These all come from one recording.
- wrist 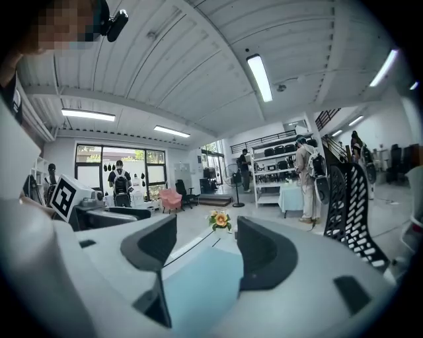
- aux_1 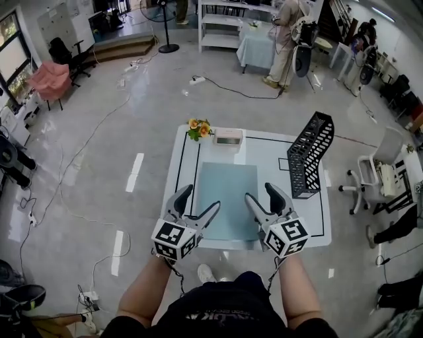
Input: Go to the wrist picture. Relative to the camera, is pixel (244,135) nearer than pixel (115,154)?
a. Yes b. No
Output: b
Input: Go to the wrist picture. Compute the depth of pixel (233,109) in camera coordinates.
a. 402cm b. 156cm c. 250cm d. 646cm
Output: c
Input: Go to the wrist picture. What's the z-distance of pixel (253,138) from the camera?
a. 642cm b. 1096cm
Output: a
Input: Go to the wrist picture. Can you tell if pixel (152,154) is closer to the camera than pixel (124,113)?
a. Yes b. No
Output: b
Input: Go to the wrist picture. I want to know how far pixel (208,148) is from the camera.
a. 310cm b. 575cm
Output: b
